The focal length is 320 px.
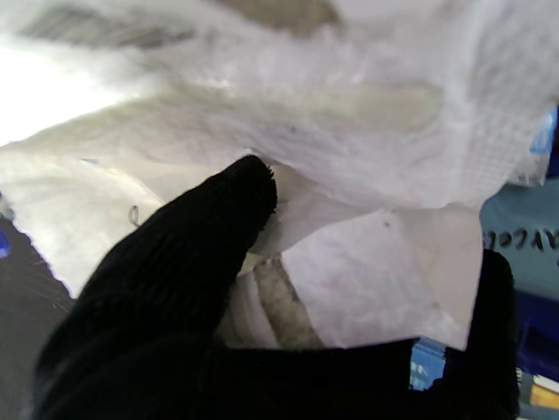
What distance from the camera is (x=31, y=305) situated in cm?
74.2

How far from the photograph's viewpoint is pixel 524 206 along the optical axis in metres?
0.209

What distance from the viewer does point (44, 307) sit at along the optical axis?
730mm

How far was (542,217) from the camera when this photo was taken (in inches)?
7.84

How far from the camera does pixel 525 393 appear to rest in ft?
1.212

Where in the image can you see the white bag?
(317, 146)

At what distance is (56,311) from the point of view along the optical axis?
2.354ft

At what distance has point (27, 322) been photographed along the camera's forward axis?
727 mm

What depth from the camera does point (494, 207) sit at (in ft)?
0.725
